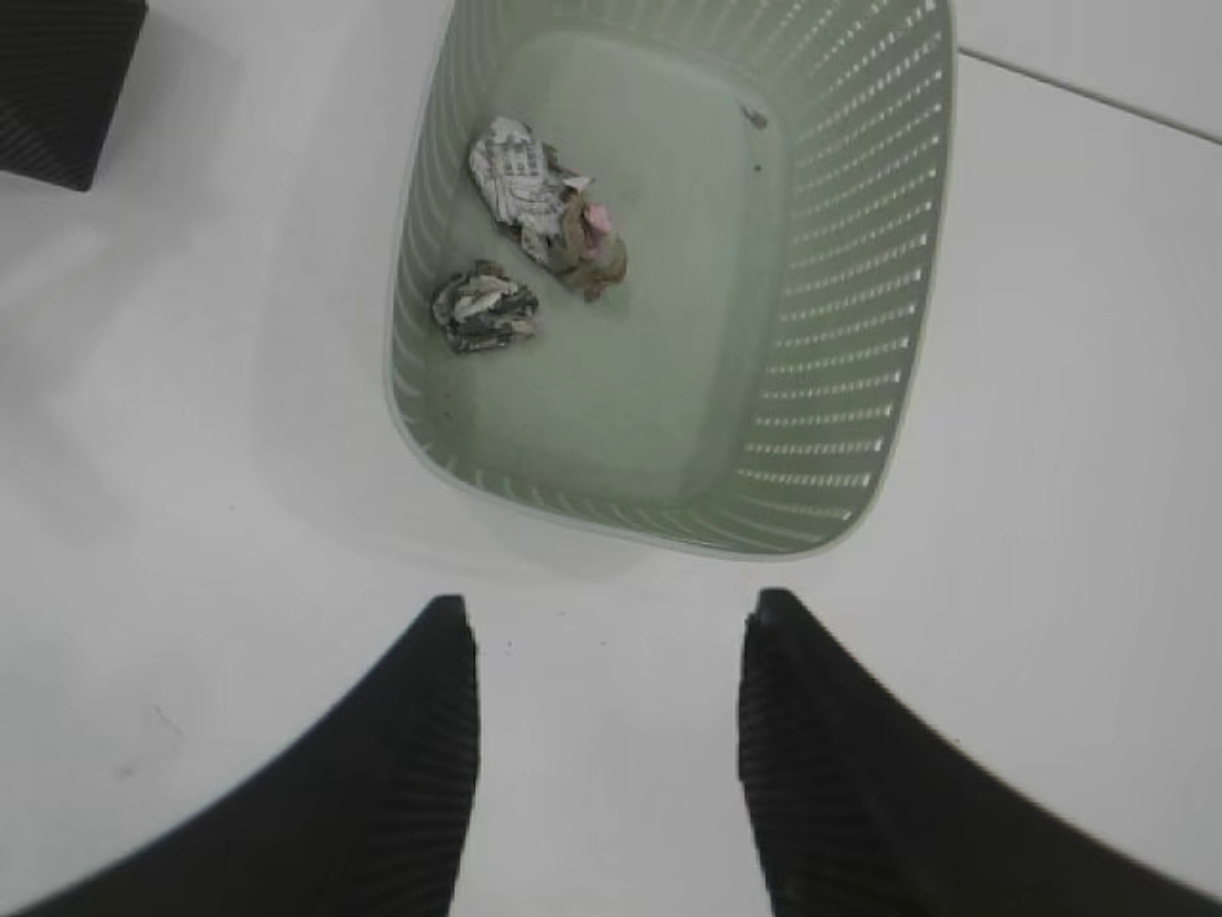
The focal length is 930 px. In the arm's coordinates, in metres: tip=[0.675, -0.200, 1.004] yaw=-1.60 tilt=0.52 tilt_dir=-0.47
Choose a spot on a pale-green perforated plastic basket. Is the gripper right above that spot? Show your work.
Pale-green perforated plastic basket: pixel (850, 323)
Where the gripper would land: (448, 518)
Offset right in the image: about 0.132 m
Offset up in the image: about 0.067 m
Image right, in the arm's axes = (cos(yaw), sin(yaw)) = (cos(-1.60), sin(-1.60)) = (-0.029, -1.000)
Image up, in the arm's axes = (-sin(yaw), cos(yaw)) = (1.000, -0.029)
Move = offset right * image right + offset up * image up = 0.132 * (-0.029, -1.000) + 0.067 * (1.000, -0.029) = (0.063, -0.134) m
New position = tip + move = (0.675, -0.200) + (0.063, -0.134) = (0.738, -0.334) m
Length of the move = sqrt(0.063^2 + (-0.134)^2) = 0.148 m
Lined up (within 0.02 m)? 0.148 >= 0.02, so no
